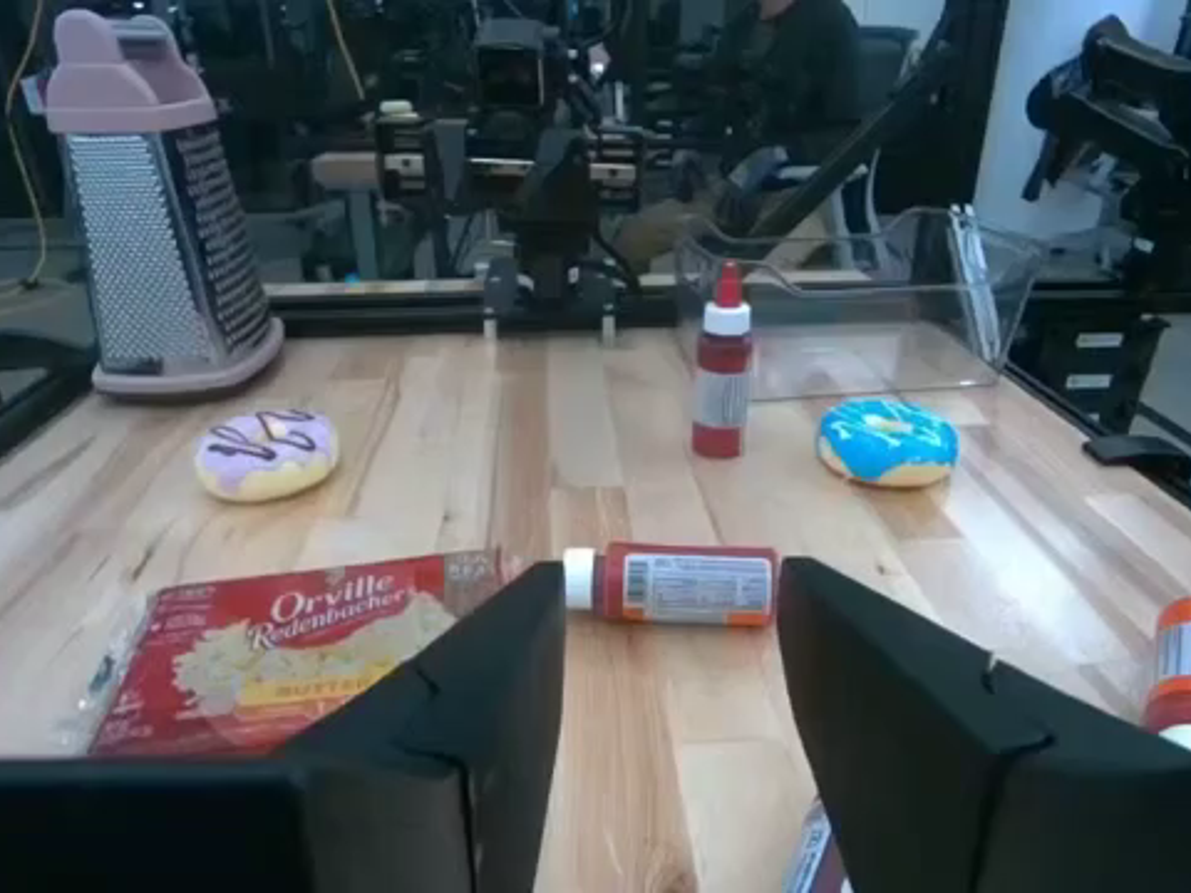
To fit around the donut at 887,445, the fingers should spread 8.1 cm.
